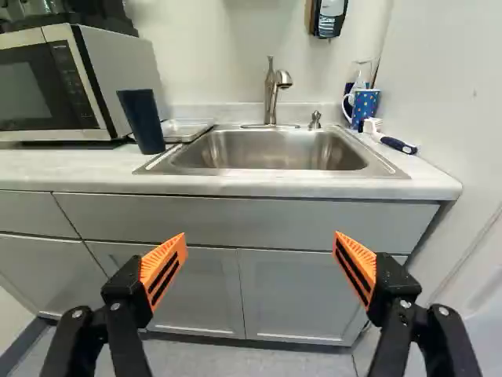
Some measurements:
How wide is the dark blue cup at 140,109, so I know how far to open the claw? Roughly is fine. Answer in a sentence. Edge to edge, the dark blue cup at 140,109 spans 8 centimetres.
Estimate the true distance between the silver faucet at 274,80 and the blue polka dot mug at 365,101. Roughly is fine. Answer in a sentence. The real-world distance between the silver faucet at 274,80 and the blue polka dot mug at 365,101 is approximately 36 centimetres.
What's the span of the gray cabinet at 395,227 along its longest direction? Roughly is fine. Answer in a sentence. Along its longest axis, the gray cabinet at 395,227 measures 88 centimetres.
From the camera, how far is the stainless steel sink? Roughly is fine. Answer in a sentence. Measured from the camera, the stainless steel sink is 84 centimetres away.
